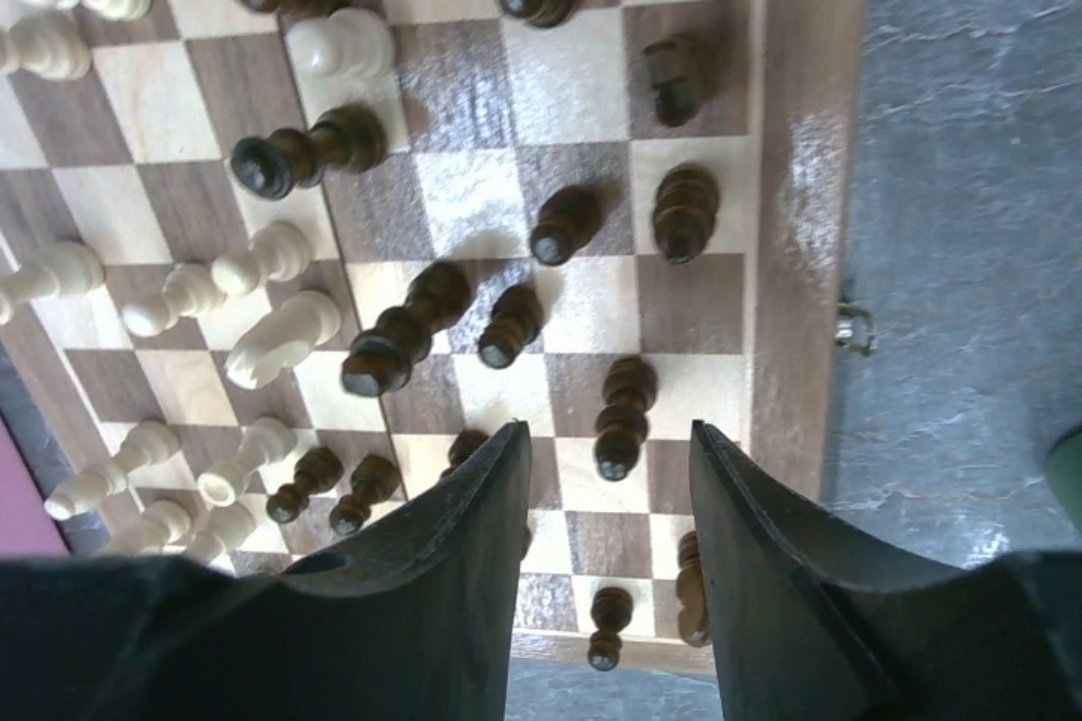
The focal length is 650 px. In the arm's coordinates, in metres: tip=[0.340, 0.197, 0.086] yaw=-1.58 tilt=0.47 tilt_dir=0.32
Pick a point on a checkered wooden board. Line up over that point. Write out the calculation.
Checkered wooden board: pixel (511, 104)
Spot straight below the gripper: (636, 350)
Offset right in the image ≈ -0.033 m
Offset up in the image ≈ 0.069 m
Image right, in the arm's axes = (cos(yaw), sin(yaw)) = (cos(-1.58), sin(-1.58)) = (-0.009, -1.000)
Image up, in the arm's axes = (-sin(yaw), cos(yaw)) = (1.000, -0.009)
Move = offset right · image right + offset up · image up = -0.033 · (-0.009, -1.000) + 0.069 · (1.000, -0.009) = (0.069, 0.032) m
Target = tip + move = (0.340, 0.197) + (0.069, 0.032) = (0.409, 0.229) m
Length of the move = √(0.069² + 0.032²) = 0.076 m
Lined up already (within 0.02 m)? 0.076 ≥ 0.02, so no
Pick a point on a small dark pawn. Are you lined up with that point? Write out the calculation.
Small dark pawn: pixel (281, 164)
Spot straight below the gripper: (636, 350)
Offset right in the image ≈ -0.070 m
Offset up in the image ≈ 0.060 m
Image right, in the arm's axes = (cos(yaw), sin(yaw)) = (cos(-1.58), sin(-1.58)) = (-0.009, -1.000)
Image up, in the arm's axes = (-sin(yaw), cos(yaw)) = (1.000, -0.009)
Move = offset right · image right + offset up · image up = -0.070 · (-0.009, -1.000) + 0.060 · (1.000, -0.009) = (0.061, 0.069) m
Target = tip + move = (0.340, 0.197) + (0.061, 0.069) = (0.401, 0.266) m
Length of the move = √(0.061² + 0.069²) = 0.092 m
Lined up (within 0.02 m)? 0.092 ≥ 0.02, so no
